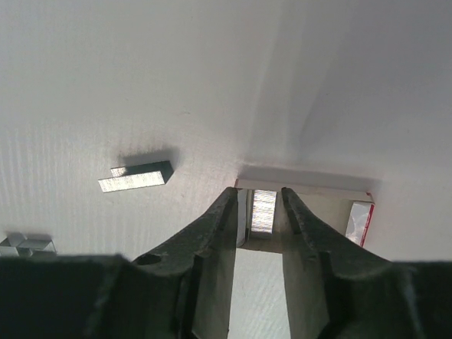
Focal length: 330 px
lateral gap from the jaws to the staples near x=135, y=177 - Left: 0.061 meters
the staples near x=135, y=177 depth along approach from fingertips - 0.013 meters
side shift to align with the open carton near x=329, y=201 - Right: 0.035 meters
